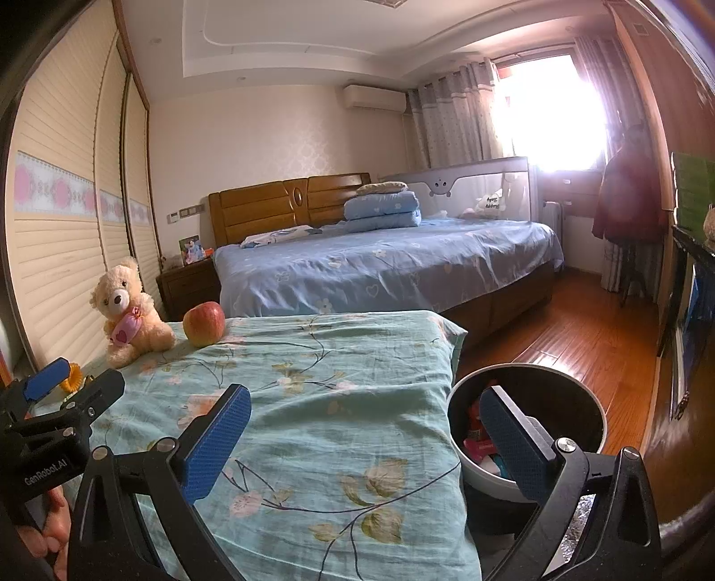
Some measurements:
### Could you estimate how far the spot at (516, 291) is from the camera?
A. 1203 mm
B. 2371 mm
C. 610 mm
A.

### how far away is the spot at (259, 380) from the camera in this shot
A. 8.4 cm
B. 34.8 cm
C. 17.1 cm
B.

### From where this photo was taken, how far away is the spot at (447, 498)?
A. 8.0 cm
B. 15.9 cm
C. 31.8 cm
B.

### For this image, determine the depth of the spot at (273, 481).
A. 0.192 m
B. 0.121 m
A.

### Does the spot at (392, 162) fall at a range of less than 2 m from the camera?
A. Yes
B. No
B.

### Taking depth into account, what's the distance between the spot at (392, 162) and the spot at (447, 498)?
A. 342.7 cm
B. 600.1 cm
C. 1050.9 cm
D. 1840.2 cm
A.

